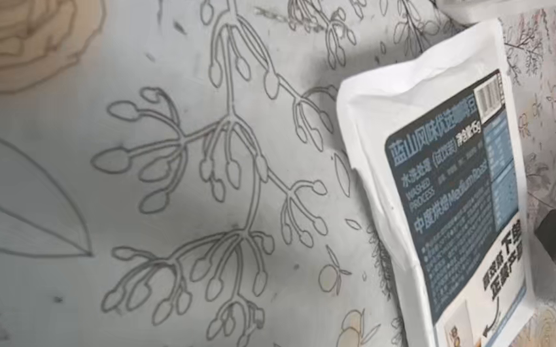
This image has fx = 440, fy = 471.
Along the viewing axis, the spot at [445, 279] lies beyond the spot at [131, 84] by 1.9in.
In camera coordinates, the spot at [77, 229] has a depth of 3.2in.
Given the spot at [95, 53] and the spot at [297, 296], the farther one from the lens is the spot at [297, 296].
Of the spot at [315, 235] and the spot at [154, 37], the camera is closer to the spot at [154, 37].
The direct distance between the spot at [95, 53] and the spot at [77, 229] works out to 1.1in.
